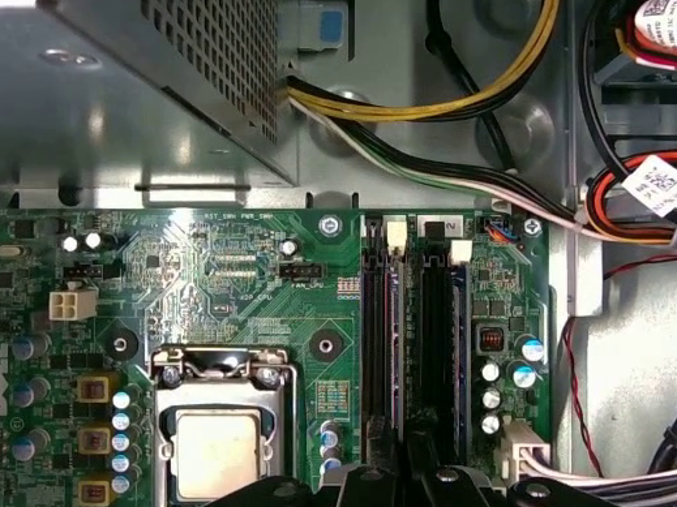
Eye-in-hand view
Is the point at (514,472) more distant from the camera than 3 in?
Yes

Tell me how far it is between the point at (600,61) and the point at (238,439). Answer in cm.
19

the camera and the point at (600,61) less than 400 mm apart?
Yes

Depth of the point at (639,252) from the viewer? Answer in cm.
19

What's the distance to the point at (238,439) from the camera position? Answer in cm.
18

